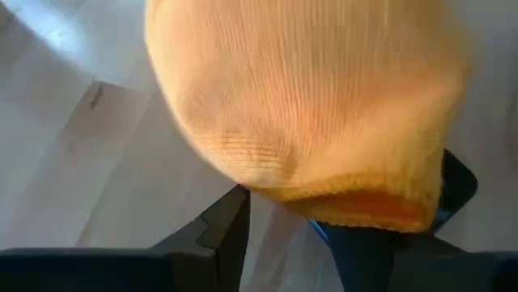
Say how far the tool tip is from the cloth @ column 313, row 85.
a: 5.3 cm
b: 10.0 cm

a

